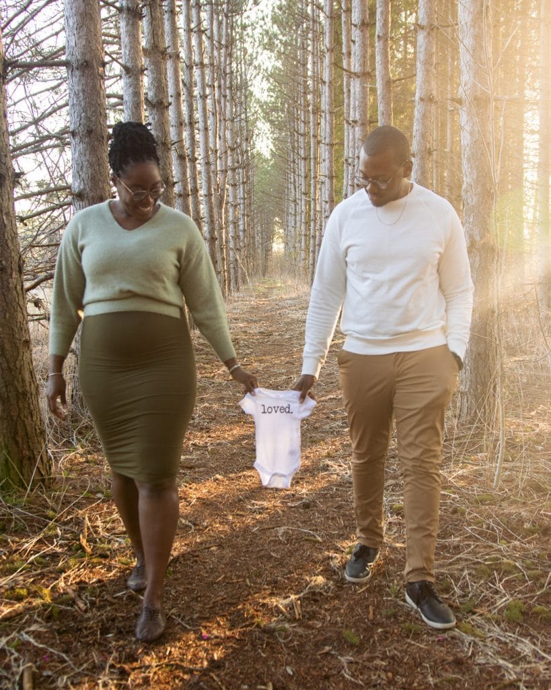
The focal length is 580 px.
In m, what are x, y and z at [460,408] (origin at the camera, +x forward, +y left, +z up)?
(5.20, -1.66, -0.56)

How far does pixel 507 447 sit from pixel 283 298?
15.5m

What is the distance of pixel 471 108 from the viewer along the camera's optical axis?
15.4 feet

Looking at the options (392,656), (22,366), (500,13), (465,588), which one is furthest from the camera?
(500,13)

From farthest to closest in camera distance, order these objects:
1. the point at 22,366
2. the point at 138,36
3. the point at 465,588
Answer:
the point at 138,36
the point at 22,366
the point at 465,588

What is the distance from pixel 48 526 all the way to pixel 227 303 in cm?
1371

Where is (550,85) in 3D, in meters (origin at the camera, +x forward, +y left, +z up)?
(9.25, -4.38, 4.12)

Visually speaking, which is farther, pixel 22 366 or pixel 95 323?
pixel 22 366

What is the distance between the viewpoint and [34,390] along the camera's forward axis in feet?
12.0

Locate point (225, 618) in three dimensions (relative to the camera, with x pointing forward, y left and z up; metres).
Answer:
(2.69, 0.23, -1.27)

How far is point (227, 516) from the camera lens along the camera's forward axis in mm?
3865

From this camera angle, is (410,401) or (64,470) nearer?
(410,401)

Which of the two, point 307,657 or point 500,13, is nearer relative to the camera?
point 307,657

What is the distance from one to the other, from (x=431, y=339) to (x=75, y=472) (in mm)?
2892

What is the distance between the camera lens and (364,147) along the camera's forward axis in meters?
2.69

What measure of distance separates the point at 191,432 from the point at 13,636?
10.7ft

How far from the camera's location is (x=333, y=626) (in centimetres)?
264

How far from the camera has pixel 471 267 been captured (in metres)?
5.04

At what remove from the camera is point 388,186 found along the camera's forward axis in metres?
2.68

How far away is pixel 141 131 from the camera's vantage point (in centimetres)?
257

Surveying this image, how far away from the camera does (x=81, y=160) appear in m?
4.84

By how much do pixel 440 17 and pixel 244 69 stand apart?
11254mm

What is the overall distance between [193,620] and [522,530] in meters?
2.03
